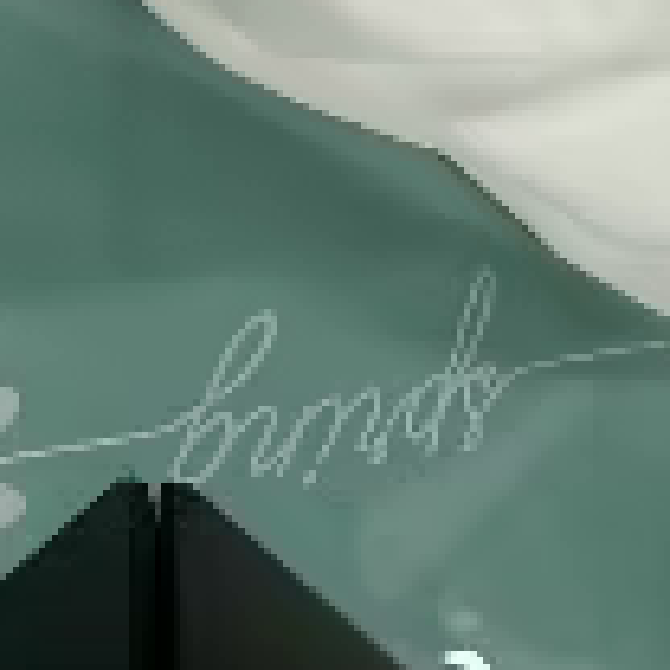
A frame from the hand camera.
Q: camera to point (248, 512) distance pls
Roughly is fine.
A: I'd say 34 cm.
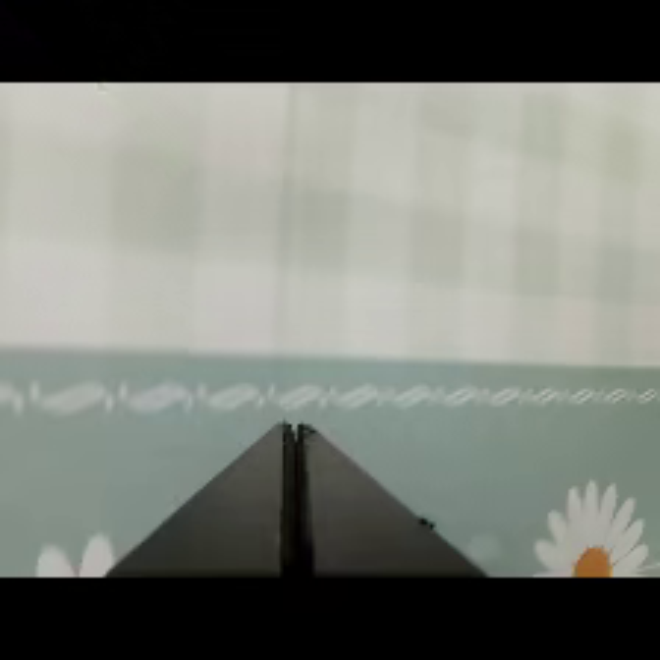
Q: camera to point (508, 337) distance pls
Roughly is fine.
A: I'd say 41 cm.
